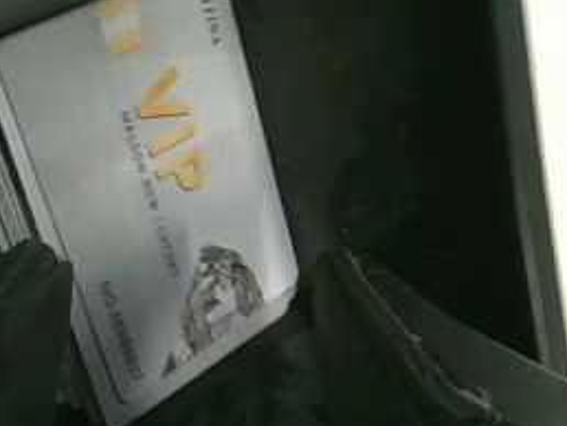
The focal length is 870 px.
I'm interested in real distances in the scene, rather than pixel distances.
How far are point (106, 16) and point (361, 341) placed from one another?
0.281 feet

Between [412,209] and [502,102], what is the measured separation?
35mm

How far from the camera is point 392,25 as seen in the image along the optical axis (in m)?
0.155

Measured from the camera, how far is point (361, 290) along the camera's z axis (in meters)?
0.115

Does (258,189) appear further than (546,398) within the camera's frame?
Yes

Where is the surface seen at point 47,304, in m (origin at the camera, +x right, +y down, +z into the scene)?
(-0.035, 0.014, 0.127)

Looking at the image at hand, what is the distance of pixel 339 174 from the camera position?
0.612 feet

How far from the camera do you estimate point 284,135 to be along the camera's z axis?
0.633ft

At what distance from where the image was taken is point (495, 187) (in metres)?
0.158

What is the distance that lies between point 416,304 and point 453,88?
0.056 meters

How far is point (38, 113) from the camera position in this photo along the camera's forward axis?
0.159 meters

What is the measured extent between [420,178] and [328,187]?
28mm

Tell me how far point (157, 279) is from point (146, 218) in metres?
0.015

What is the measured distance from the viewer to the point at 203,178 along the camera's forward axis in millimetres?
190

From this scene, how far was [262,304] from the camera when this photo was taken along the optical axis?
0.692ft

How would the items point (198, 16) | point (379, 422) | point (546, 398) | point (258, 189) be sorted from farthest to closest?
point (258, 189), point (198, 16), point (379, 422), point (546, 398)

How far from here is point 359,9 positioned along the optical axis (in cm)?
15.8

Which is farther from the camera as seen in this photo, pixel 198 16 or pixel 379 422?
pixel 198 16

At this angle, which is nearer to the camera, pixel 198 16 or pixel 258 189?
pixel 198 16

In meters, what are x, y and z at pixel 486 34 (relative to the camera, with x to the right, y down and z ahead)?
(0.033, -0.030, 0.143)

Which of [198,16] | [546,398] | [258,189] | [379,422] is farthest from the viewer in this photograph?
[258,189]

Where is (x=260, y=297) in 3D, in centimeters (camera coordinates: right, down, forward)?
(-0.6, 2.0, 21.0)
